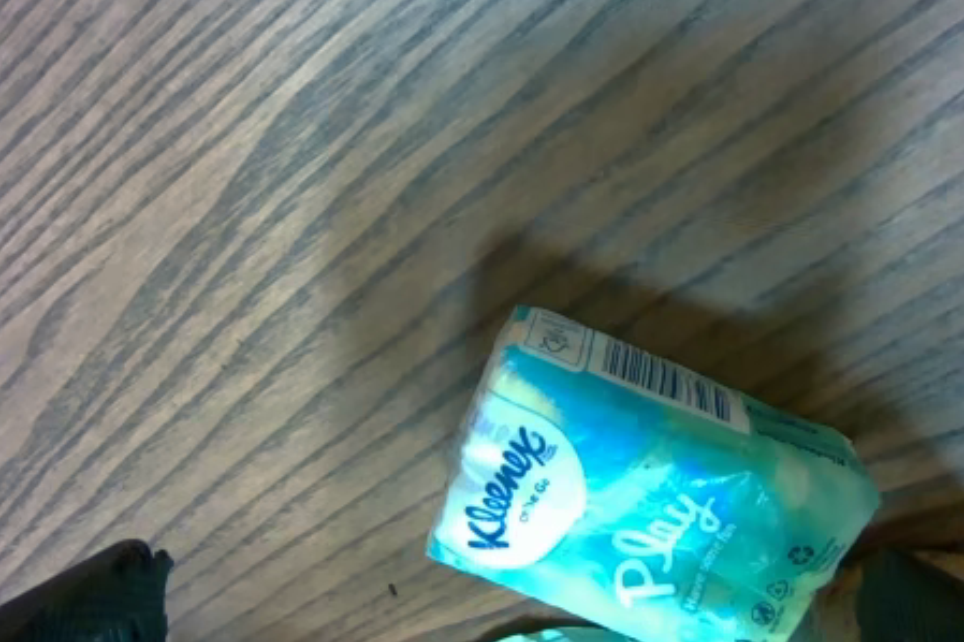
<question>Along the approach direction, how far must the gripper still advance to reach the mint-green crinkled plastic packet located at <655, 503>?</question>
<answer>1.2 inches from the fingertips.</answer>
<question>From the wrist camera view, is the mint-green crinkled plastic packet located at <655, 503> on the gripper's left side? Reply YES or NO.</question>
<answer>NO</answer>
